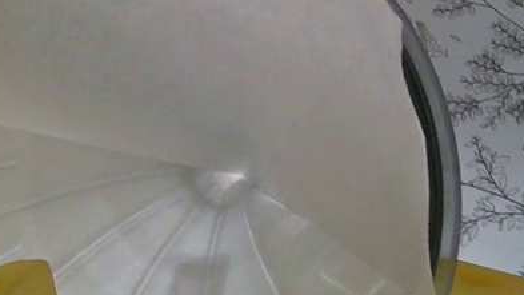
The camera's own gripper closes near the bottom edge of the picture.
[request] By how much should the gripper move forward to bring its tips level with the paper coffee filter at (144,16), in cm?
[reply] 3 cm.
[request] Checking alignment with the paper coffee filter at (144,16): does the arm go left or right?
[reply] Left.
